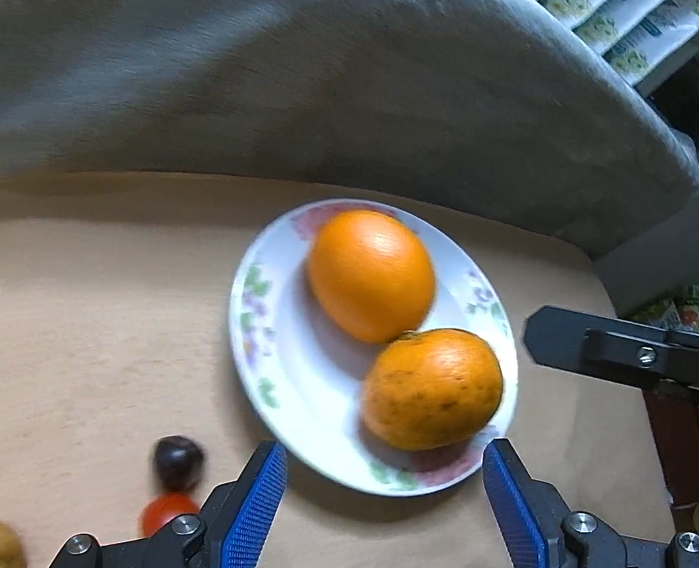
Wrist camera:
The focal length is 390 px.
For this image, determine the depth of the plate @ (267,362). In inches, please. 7.2 inches
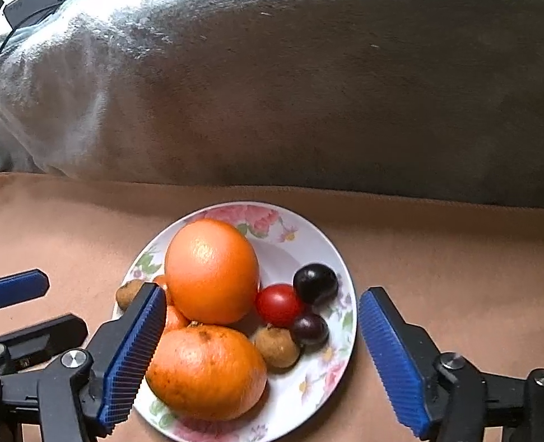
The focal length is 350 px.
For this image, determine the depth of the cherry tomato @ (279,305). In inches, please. 8.5 inches
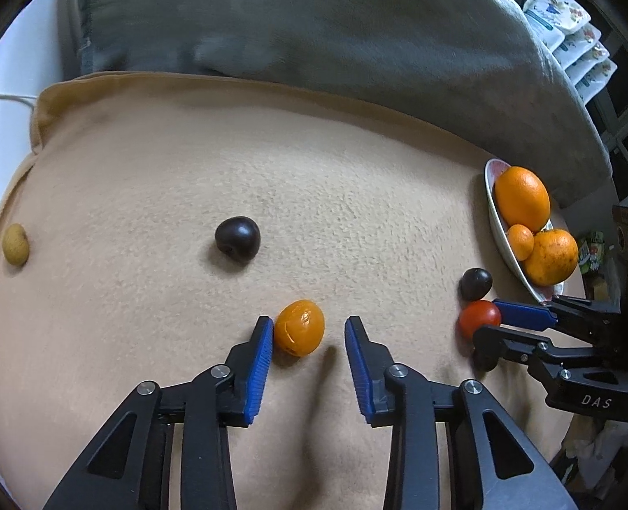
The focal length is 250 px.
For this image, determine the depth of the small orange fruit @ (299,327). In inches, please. 4.5 inches
